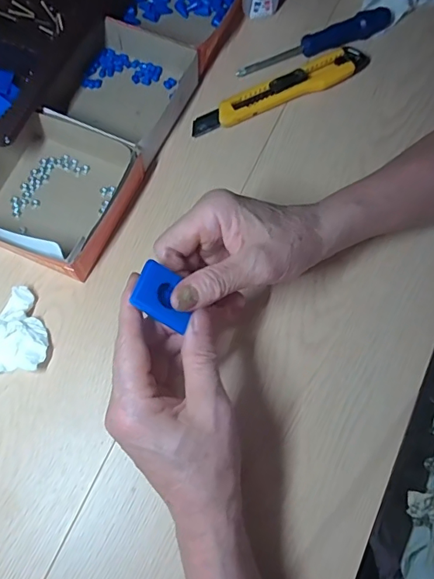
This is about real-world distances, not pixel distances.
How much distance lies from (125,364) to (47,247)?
14.3cm

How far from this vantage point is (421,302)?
1.260ft

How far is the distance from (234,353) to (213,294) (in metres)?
0.082

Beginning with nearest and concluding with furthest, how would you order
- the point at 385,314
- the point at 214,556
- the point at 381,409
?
1. the point at 214,556
2. the point at 381,409
3. the point at 385,314

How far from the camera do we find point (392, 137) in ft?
1.453

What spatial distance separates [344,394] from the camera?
348mm

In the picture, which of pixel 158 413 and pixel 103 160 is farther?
pixel 103 160

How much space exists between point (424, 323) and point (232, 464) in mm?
210

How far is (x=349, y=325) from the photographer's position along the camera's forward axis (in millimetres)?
374

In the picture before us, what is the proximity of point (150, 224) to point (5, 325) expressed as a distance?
0.146 metres

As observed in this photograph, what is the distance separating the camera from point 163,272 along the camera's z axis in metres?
0.295

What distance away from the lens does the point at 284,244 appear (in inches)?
12.07

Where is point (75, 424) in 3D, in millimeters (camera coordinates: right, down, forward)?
(-109, 104, 338)

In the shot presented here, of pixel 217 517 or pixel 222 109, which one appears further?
pixel 222 109

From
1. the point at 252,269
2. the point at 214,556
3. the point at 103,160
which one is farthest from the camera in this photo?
the point at 103,160

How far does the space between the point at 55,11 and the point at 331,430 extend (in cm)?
47.7

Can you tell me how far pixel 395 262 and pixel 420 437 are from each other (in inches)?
6.83

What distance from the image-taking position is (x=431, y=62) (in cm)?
48.2

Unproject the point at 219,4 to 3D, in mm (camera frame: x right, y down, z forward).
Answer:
(2, -282, 482)

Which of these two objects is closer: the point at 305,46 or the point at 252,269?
the point at 252,269

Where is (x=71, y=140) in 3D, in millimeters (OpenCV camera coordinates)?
(-134, -134, 426)

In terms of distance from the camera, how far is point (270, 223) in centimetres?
30.8

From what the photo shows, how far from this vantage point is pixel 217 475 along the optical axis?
254 mm
